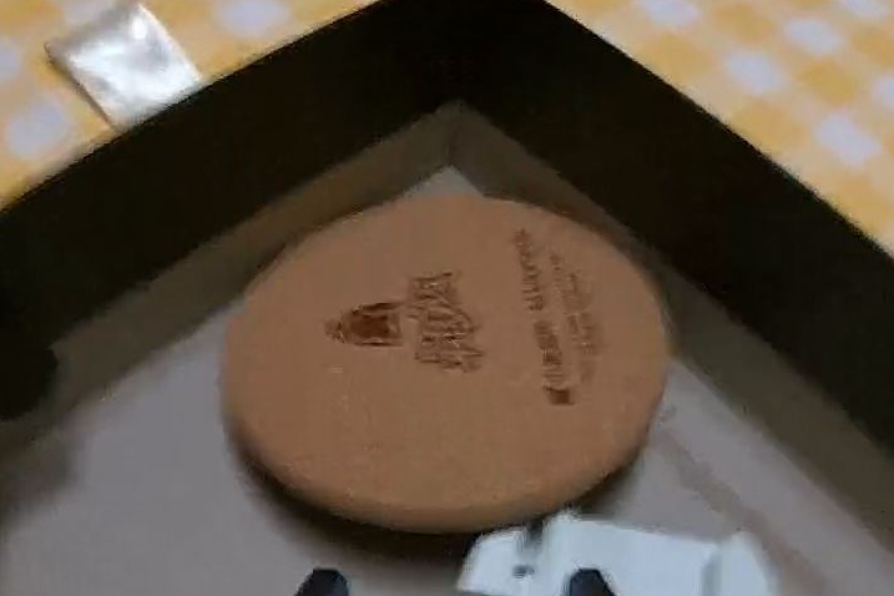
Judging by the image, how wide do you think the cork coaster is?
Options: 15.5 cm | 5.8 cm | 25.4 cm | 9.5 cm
9.5 cm
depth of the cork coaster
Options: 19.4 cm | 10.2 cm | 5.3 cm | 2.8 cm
19.4 cm
